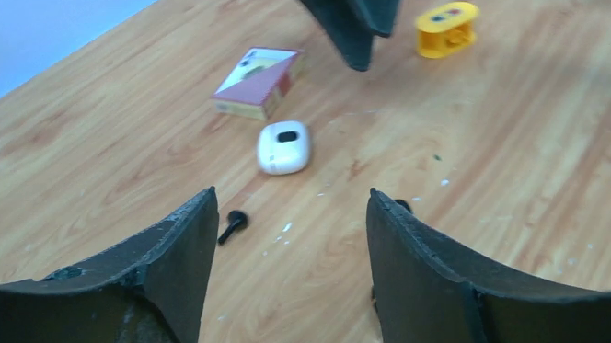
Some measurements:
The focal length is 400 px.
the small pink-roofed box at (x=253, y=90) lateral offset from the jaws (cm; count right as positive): -4
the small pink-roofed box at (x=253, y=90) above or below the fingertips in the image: above
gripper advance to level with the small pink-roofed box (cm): 22
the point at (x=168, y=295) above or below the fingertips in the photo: below
